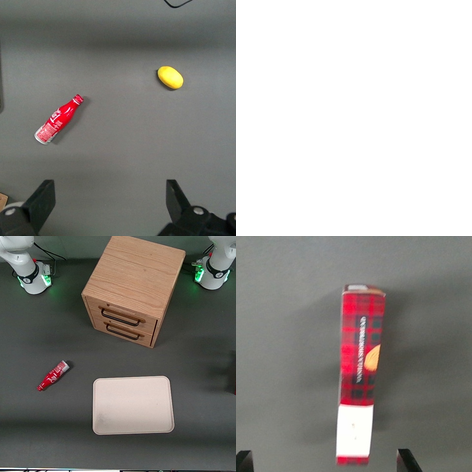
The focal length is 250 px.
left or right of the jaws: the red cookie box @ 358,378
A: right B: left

A: right

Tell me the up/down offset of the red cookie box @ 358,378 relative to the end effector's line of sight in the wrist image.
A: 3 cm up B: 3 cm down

A: 3 cm up

